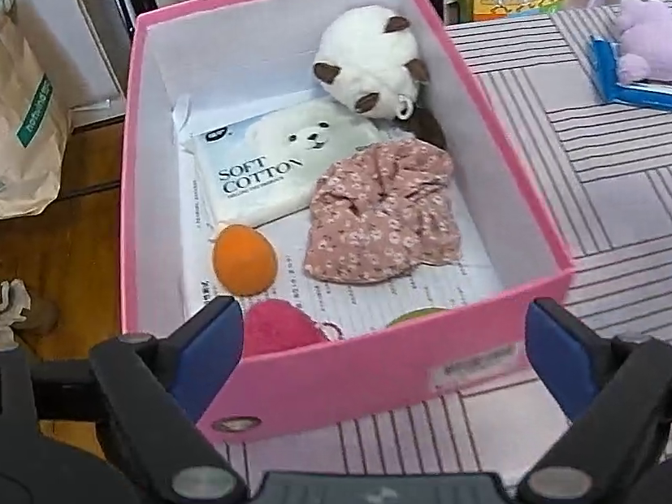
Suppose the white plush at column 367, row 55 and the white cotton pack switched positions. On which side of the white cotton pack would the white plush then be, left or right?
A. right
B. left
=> B
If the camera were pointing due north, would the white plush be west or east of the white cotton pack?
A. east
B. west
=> A
